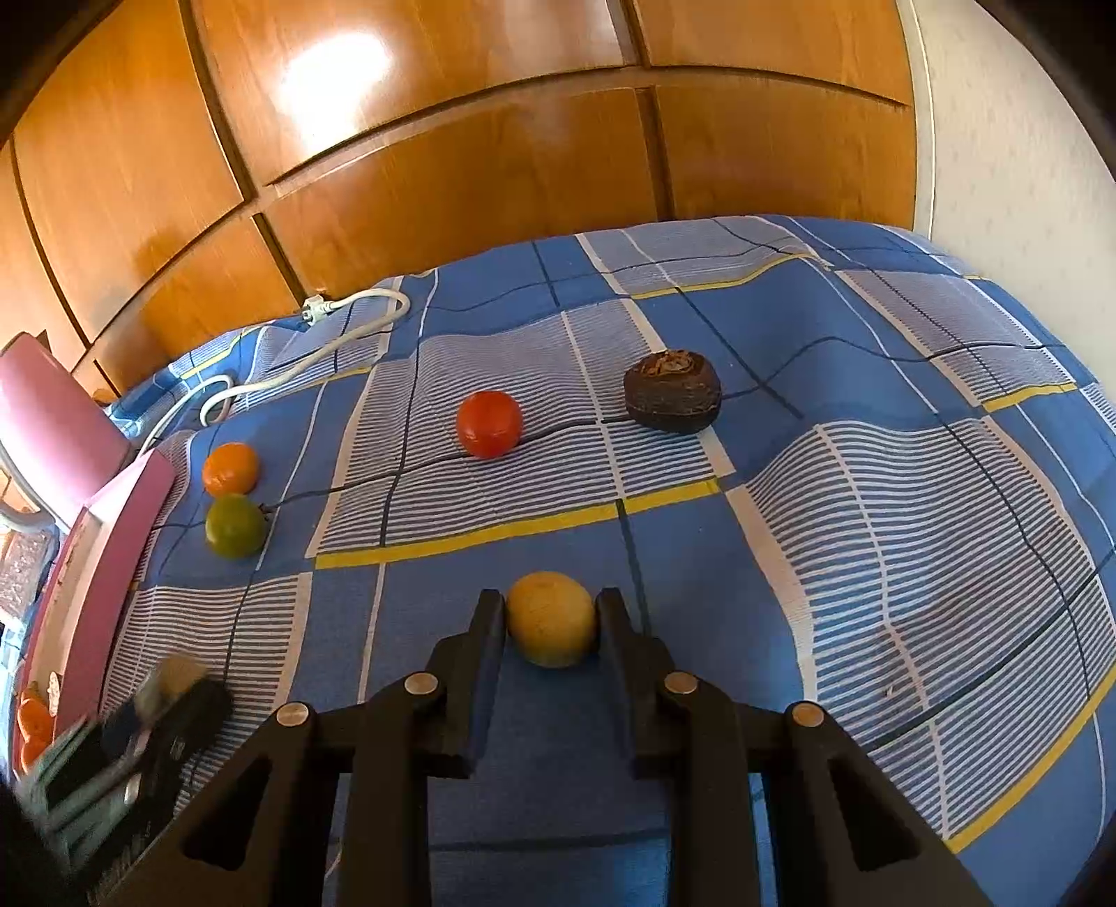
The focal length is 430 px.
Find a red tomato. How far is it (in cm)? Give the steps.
Position in the image: (489, 424)
Endpoints: (489, 390), (489, 460)
Span in the image = 460 − 390 = 70 px
Actual span ≈ 3.0 cm
Depth = focal length × actual span / span in the image = 430 × 3.0 / 70 = 18.4 cm
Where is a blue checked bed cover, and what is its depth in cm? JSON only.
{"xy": [872, 522], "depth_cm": 11.1}
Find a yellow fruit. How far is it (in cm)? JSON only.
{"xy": [552, 617], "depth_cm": 10.6}
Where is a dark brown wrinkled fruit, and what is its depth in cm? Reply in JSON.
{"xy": [671, 401], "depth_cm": 15.8}
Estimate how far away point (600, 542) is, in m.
0.142
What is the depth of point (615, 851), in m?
0.071
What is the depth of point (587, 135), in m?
0.297
